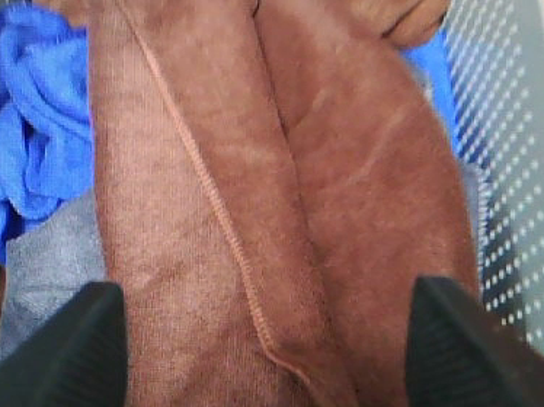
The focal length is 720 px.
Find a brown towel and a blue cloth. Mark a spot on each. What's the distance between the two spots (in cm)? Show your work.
Brown towel: at (277, 178), depth ≈ 32.5 cm
Blue cloth: at (28, 160), depth ≈ 35.1 cm
Difference across the image ≈ 12.1 cm
Depth difference = 35.1 - 32.5 = 2.6 cm
Straight-line distance = √(difference across the image² + depth difference²) = √(12.1² + 2.6²) = 12.4 cm
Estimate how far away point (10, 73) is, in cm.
35.9
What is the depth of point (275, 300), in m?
0.29
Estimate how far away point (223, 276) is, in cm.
30.5
